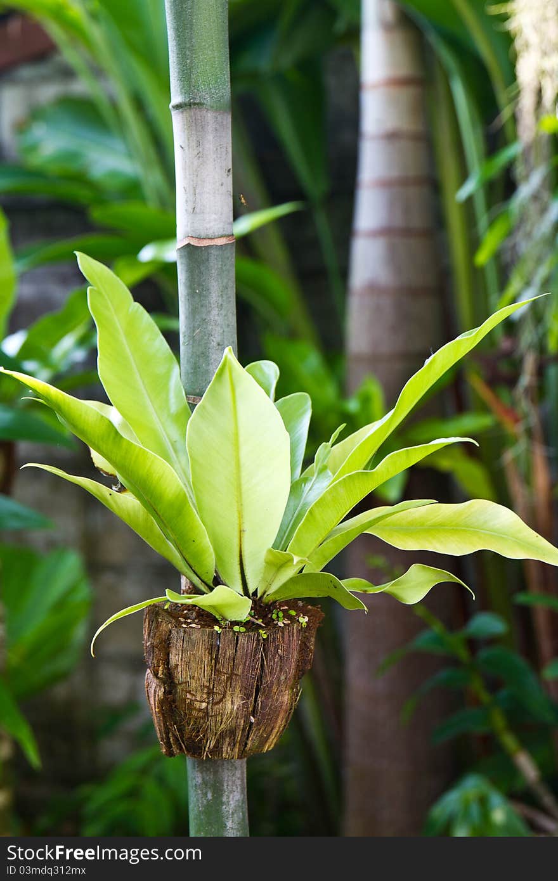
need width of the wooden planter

0.19 m.

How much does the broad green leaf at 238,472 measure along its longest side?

0.26 m.

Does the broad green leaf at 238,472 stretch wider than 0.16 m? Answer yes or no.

No.

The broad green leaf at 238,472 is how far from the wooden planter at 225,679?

0.23 m.

